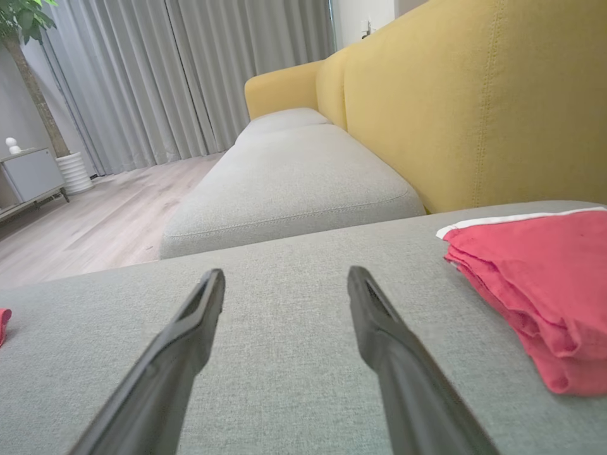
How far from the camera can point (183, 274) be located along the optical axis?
0.364 m

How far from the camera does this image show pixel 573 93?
471mm

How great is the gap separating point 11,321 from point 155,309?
0.650ft

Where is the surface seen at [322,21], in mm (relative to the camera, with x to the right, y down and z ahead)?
(182, -1992, 3173)

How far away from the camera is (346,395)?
18.6 cm

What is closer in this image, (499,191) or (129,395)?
(129,395)

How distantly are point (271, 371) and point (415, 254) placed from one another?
19.3cm

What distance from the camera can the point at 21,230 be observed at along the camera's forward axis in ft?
6.836

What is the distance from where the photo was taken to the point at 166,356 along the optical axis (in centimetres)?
6.7

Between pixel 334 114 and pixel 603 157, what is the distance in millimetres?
1292

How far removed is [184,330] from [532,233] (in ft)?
0.919

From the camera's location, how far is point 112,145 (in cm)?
343.9

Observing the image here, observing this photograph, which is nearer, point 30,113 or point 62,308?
point 62,308

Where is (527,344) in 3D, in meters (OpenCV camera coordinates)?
(0.142, 0.074, 0.197)

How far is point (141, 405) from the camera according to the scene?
0.057m

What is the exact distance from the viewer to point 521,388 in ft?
0.582

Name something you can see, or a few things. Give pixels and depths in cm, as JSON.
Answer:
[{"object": "yellow backrest", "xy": [509, 107], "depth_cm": 48.6}]

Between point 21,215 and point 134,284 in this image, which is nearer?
point 134,284
